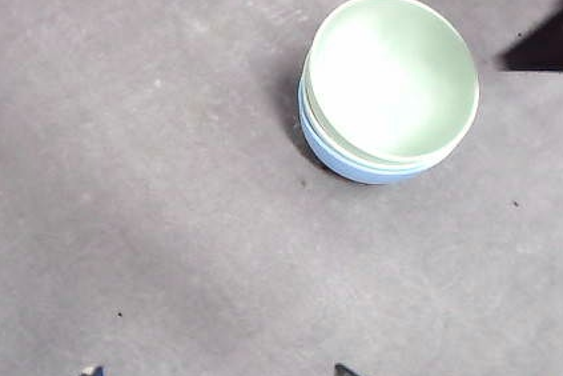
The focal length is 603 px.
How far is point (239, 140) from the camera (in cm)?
53.7
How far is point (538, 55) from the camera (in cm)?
37.7
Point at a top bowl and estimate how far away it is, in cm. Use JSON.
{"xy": [391, 73], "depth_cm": 53.7}
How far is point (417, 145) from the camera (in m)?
0.505
